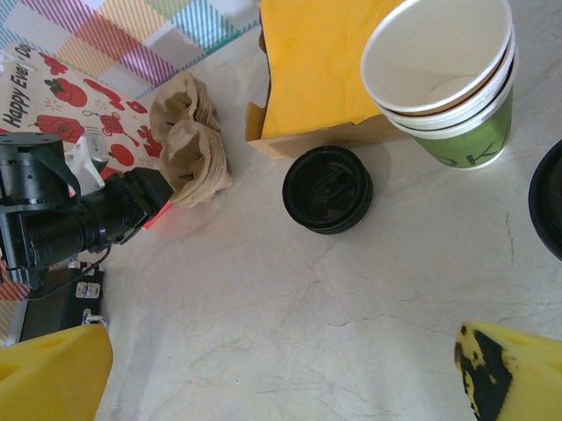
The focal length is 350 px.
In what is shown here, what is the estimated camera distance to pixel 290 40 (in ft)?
1.44

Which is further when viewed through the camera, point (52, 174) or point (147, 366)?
point (147, 366)

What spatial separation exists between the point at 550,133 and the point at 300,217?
226 millimetres

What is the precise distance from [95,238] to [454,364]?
0.35m

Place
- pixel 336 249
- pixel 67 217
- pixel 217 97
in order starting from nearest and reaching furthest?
1. pixel 67 217
2. pixel 336 249
3. pixel 217 97

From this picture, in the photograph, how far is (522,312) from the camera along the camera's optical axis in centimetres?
26.4

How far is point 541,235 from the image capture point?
0.18 metres

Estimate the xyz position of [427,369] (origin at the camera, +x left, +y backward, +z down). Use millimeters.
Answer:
(-129, -295, 136)

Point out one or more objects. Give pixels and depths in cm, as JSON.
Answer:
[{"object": "takeout coffee", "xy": [439, 79], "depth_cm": 28.5}, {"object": "yellow-topped box", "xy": [320, 62], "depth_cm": 40.9}]

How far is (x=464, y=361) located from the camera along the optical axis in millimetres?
90

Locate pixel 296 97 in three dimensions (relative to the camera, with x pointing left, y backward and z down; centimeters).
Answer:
(-2.4, -42.4, -14.0)

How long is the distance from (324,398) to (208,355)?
0.18 m

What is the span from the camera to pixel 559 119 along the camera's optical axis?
0.921 feet

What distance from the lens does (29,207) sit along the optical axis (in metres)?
0.29

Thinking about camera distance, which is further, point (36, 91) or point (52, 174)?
point (36, 91)

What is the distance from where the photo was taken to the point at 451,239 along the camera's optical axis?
30.9cm

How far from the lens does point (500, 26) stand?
19.0 cm

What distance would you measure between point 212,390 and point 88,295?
33.9 cm
